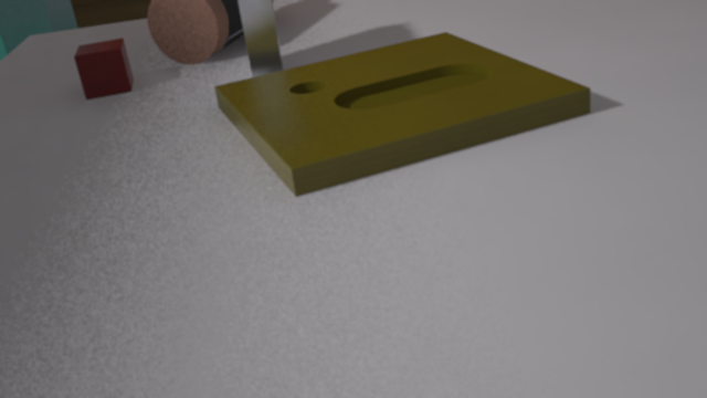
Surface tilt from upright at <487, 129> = 0°
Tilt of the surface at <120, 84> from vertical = 0°
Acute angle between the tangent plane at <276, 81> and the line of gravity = 90°
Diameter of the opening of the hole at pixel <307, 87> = 2 centimeters
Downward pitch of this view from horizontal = 25°
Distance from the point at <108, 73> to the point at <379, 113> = 20 centimeters
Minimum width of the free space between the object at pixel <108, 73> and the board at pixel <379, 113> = 8 centimeters
